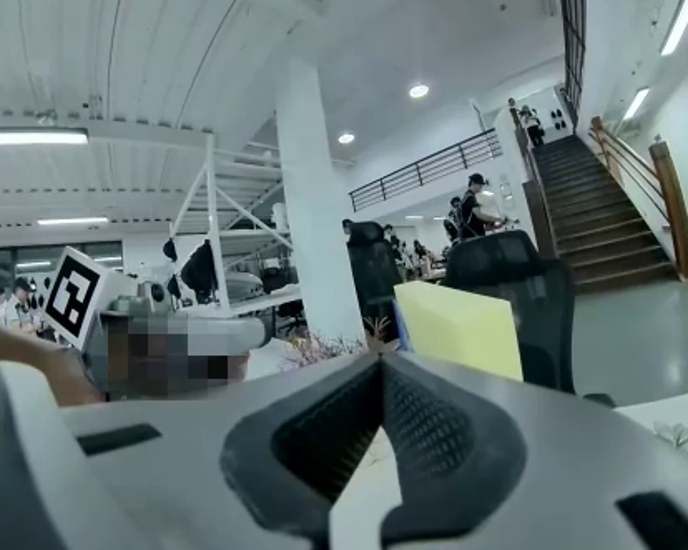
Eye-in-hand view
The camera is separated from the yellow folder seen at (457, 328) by 0.14 meters.
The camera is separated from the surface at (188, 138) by 2.23 meters.
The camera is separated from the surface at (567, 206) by 2.66 meters.
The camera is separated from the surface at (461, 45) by 3.58 meters.
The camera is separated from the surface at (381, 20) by 2.98 meters.
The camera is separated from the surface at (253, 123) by 2.07 meters.
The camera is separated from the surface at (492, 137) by 5.00 meters.
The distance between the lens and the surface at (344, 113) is 5.61 meters.
